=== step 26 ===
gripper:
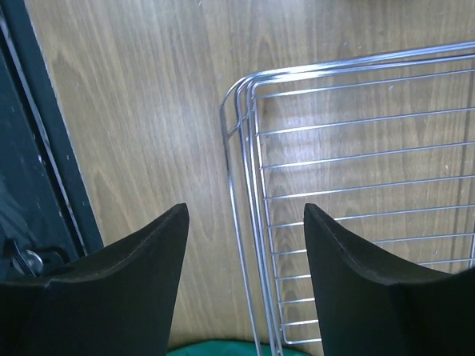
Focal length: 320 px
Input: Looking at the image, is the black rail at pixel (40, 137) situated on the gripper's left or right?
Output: left
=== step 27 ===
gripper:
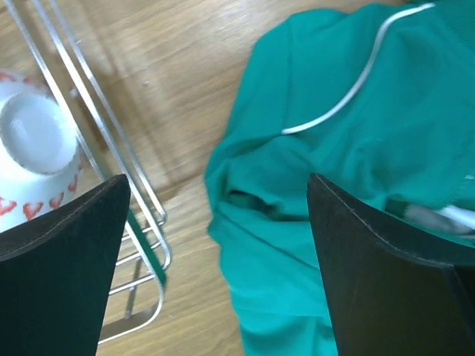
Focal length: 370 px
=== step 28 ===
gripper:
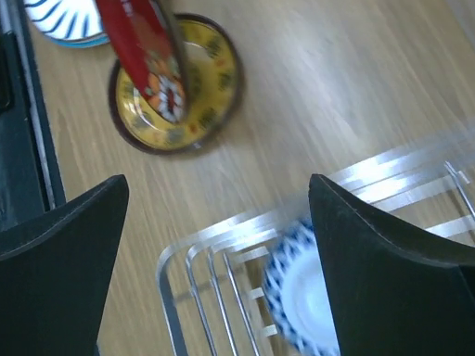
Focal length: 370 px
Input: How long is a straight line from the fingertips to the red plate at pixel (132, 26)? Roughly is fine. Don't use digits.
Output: twenty centimetres
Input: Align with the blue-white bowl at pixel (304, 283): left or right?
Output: right
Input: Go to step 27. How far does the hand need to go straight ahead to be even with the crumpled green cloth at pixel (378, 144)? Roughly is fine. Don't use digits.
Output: eight centimetres
